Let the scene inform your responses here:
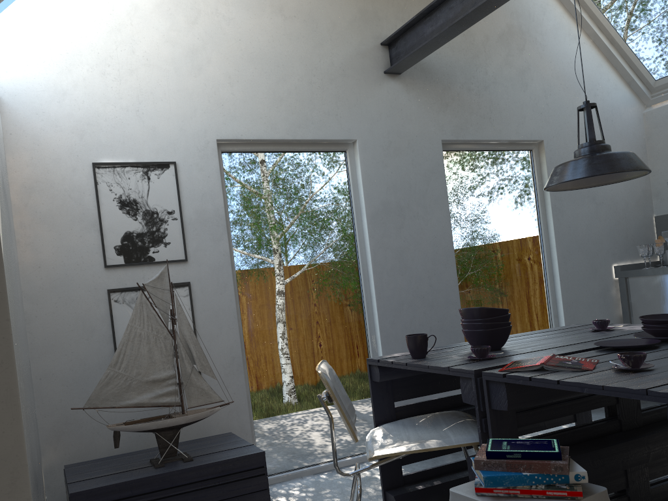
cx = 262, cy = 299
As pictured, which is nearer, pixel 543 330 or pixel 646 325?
pixel 646 325

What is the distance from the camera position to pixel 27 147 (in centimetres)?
303

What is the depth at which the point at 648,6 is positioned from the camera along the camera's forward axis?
4.29 metres

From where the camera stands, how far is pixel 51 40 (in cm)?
310

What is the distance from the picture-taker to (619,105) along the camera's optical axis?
474cm

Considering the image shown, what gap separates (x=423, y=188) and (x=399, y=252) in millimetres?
502

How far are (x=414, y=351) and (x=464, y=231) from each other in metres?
1.86

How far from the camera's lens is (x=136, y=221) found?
3.22m

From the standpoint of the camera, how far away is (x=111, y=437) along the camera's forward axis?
123 inches

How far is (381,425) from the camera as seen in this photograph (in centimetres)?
285

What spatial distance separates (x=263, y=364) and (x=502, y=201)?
7.50 ft

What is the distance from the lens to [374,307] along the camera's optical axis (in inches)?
151

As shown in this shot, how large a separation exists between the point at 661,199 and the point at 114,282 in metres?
4.53

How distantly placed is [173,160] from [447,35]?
180cm

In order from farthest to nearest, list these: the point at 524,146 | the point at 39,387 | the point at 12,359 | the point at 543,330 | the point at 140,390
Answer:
the point at 524,146, the point at 543,330, the point at 39,387, the point at 140,390, the point at 12,359

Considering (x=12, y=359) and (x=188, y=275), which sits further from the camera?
(x=188, y=275)

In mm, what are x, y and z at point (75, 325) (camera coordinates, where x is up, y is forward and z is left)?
(-144, 3088, 1016)

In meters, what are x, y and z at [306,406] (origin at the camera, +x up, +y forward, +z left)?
(-0.69, 3.68, -0.27)

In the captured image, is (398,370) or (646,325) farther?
(398,370)

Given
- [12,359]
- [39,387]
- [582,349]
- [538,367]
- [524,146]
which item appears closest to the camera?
[12,359]

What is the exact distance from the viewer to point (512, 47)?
4327 mm

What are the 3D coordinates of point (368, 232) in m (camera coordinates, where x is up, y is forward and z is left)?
(0.44, 3.79, -0.71)

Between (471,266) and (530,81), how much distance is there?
5.04ft
